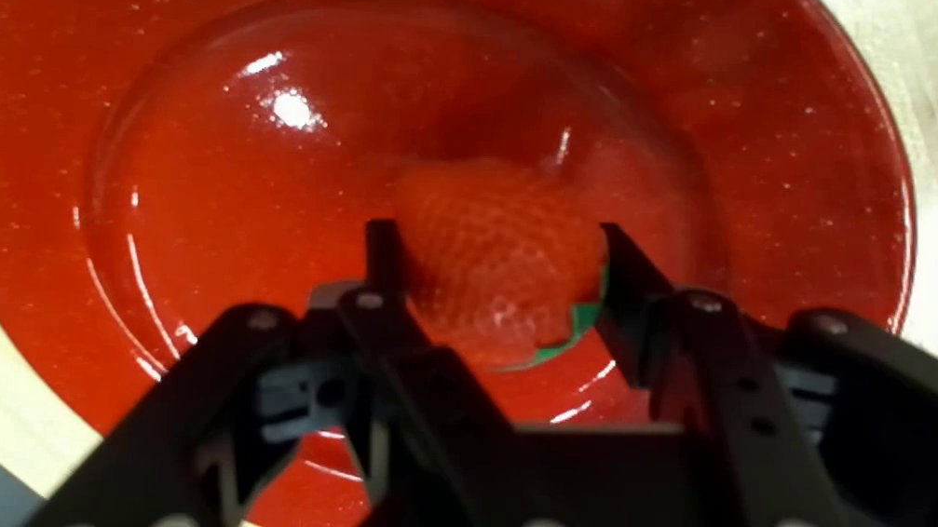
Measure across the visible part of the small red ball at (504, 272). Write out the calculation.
Physical span ≈ 4.9 cm
Endpoints: (492, 158), (515, 371)
Span in the image = √((515 − 492)² + (371 − 158)²) = 214 px
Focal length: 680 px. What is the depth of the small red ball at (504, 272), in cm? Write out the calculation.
Depth = focal length × physical span / span in the image = 680 × 4.9 / 214 = 15.6 cm
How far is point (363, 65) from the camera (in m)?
0.178
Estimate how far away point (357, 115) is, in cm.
18.7
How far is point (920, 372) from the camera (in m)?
0.104
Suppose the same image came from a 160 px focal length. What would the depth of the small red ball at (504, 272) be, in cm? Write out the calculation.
Depth = focal length × physical span / span in the image = 160 × 4.9 / 214 = 3.7 cm
